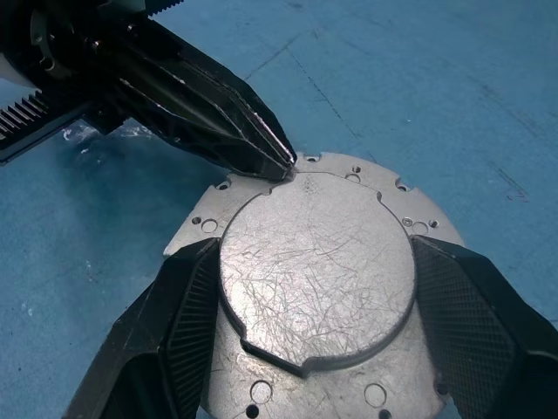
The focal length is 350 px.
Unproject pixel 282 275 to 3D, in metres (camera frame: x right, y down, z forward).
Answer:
(0.002, 0.017, 0.092)

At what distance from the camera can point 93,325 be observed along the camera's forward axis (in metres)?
0.12

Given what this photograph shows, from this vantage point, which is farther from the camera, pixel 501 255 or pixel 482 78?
pixel 482 78

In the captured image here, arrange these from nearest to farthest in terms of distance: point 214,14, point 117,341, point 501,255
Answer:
point 117,341
point 501,255
point 214,14

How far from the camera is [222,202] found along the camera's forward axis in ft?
0.36

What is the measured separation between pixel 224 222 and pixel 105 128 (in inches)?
2.79

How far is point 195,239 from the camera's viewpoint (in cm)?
10.3

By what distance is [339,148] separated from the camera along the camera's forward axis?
169mm

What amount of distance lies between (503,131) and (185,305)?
0.18 m

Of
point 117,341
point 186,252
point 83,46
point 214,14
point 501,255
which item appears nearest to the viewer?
point 117,341

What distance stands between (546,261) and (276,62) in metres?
0.17

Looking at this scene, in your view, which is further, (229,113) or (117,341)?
(229,113)

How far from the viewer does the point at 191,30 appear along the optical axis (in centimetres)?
22.8

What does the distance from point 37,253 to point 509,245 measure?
197 millimetres

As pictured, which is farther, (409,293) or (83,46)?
(83,46)

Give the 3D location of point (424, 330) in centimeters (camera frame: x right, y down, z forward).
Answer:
(3.8, 3.0, 8.7)

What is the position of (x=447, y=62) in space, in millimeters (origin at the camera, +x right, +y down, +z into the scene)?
(103, -88, 201)

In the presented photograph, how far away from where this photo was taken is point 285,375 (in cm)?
8.0

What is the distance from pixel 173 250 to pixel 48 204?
94 mm

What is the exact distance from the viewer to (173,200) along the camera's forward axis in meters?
0.16

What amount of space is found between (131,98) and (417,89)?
5.97 inches

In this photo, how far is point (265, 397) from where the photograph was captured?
7.7 cm

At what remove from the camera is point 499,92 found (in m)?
0.19
